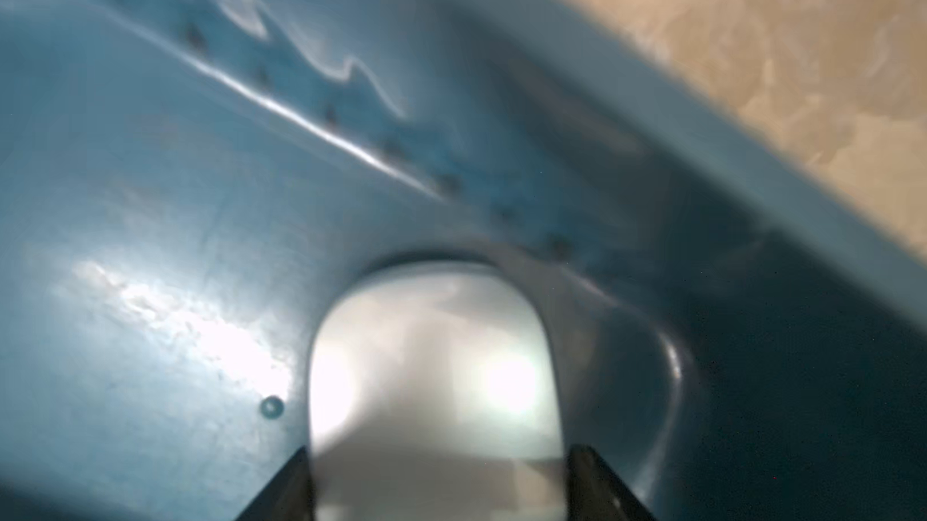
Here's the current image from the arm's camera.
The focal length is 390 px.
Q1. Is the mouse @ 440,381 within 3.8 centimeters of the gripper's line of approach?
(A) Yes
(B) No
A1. (A)

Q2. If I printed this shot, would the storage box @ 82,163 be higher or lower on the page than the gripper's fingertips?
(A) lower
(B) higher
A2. (B)

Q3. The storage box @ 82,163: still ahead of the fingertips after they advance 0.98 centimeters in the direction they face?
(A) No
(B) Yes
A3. (B)

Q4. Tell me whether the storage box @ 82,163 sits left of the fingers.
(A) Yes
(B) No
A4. (A)

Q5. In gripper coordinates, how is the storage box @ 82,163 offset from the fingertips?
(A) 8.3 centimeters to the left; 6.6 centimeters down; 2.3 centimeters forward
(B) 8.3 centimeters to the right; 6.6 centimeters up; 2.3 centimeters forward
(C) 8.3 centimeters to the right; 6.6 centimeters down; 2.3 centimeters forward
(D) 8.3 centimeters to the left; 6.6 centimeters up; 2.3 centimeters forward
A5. (D)

